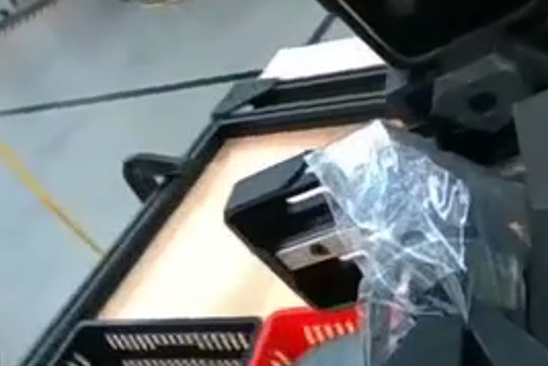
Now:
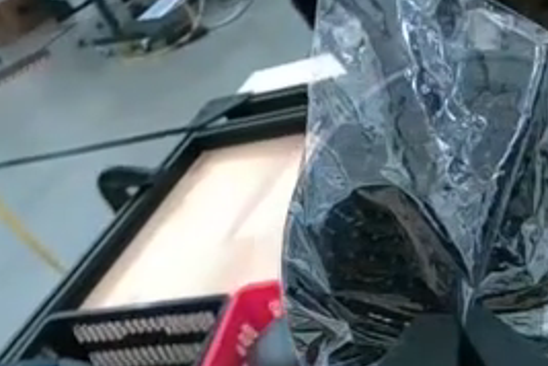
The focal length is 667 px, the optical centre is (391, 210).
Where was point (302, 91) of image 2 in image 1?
[330, 82]
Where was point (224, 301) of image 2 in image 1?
[257, 324]
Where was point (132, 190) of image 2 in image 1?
[158, 179]
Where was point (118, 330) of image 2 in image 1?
[151, 340]
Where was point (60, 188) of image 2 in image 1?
[78, 136]
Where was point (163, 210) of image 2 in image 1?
[189, 202]
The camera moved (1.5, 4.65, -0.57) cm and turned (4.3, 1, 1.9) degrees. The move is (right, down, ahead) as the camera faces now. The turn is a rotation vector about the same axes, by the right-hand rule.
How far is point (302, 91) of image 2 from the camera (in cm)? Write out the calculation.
In image 1: (330, 82)
Lens distortion: small
With the camera's turn undone = (330, 82) rotated by (-4.3, -1, -1.9) degrees = (316, 135)
Parallax in y = 135 - 91 = 44 px
Pixels from centre = 135 - 210 = -75 px
Depth = (focal length · move down - pixels from centre · move ahead) / parallax = (667 · 4.65 - (-75) · (-0.57)) / 44 = (3101.55 - 42.75) / 44 = 3058.8 / 44 = 69.5 cm
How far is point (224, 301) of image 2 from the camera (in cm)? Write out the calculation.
In image 1: (257, 324)
Lens distortion: small
With the camera's turn undone = (257, 324) rotated by (-4.3, -1, -1.9) degrees = (247, 382)
Parallax in y = 382 - 301 = 81 px
Pixels from centre = 382 - 210 = 172 px
Depth = (focal length · move down - pixels from centre · move ahead) / parallax = (667 · 4.65 - 172 · (-0.57)) / 81 = (3101.55 - (-98.04)) / 81 = 3199.59 / 81 = 39.5 cm
